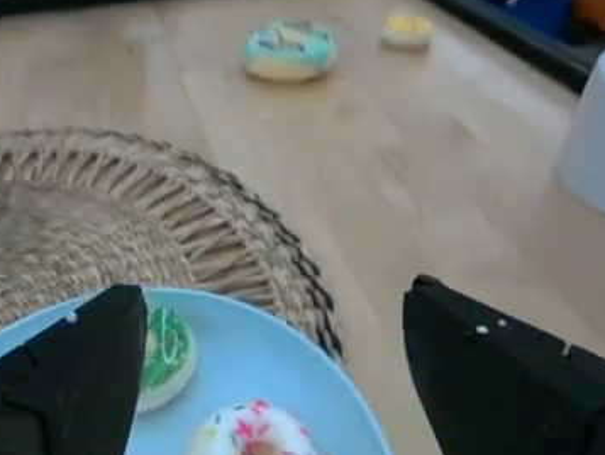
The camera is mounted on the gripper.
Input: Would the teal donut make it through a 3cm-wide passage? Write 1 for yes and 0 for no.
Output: 0
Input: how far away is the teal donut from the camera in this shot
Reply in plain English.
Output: 45.6cm or so.
